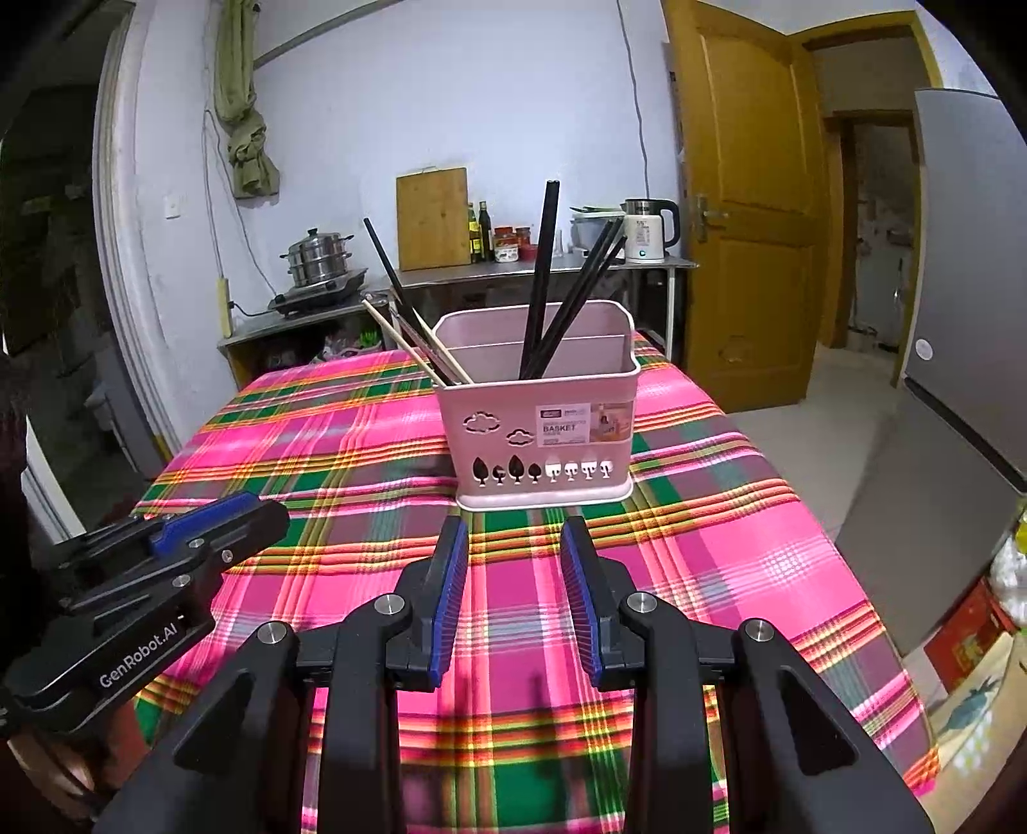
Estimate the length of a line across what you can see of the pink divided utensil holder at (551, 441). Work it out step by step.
True size ≈ 13.8 cm
Edges: (441, 413), (635, 399)
Apparent size = √((635 − 441)² + (413 − 399)²) = 195 px
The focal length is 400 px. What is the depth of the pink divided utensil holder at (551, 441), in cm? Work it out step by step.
Distance = focal length × true size / apparent size = 400 × 13.8 / 195 = 28.3 cm
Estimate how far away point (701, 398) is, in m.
0.432
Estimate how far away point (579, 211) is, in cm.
137.9
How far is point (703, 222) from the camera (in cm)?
124.7
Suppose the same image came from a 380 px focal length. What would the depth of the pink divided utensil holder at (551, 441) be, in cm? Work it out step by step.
Distance = focal length × true size / apparent size = 380 × 13.8 / 195 = 26.9 cm
